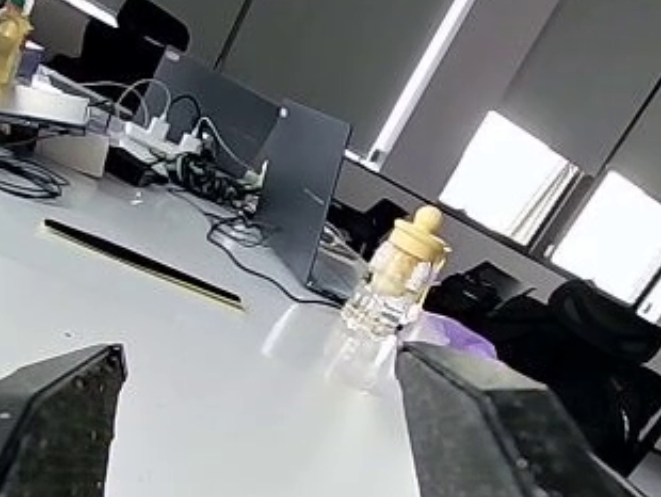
line length the surface at column 197, row 274 to the surface at column 62, row 175: 24.4 centimetres
range the surface at column 173, row 173 to the surface at column 135, row 303: 67.7 centimetres
closer: the surface at column 521, row 440 or the surface at column 197, row 274: the surface at column 521, row 440
the surface at column 195, row 425 range from camera: 38.3 centimetres
distance from camera to the surface at column 135, row 303: 52.8 centimetres
the surface at column 173, row 173 or the surface at column 62, row 175 farther away: the surface at column 173, row 173
est. distance the surface at column 521, row 440 to the surface at column 470, row 427: 0.6 centimetres
distance from camera to the surface at column 470, row 427: 7.3 centimetres
